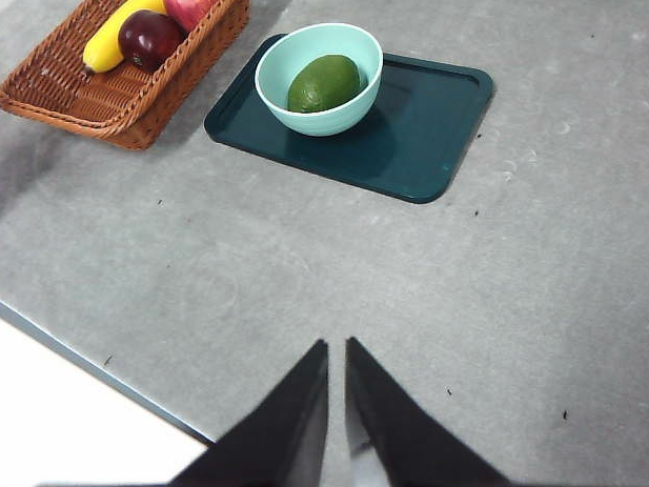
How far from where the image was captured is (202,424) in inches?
13.98

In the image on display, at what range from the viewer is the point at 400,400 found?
0.089 meters

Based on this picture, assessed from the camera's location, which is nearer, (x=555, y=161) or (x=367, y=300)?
(x=367, y=300)

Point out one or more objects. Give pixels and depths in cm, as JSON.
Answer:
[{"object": "bowl", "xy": [272, 94], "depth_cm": 45.1}]

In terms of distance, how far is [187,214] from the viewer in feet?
1.500

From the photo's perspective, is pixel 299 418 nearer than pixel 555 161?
Yes

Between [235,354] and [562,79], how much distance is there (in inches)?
15.58

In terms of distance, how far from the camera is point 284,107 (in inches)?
18.17

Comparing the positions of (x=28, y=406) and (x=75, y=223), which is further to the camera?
(x=75, y=223)

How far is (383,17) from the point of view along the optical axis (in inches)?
21.70

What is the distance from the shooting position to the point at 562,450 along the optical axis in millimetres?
303

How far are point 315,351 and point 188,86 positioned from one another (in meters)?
0.486

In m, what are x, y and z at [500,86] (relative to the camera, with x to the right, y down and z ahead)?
(0.173, -0.155, 0.464)

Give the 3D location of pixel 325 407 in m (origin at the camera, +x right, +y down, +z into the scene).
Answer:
(0.000, 0.037, 0.108)

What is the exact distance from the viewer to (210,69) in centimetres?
56.0

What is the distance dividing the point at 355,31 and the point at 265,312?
0.274 meters

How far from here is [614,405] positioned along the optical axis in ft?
1.014

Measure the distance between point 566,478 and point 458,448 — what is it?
0.281 meters
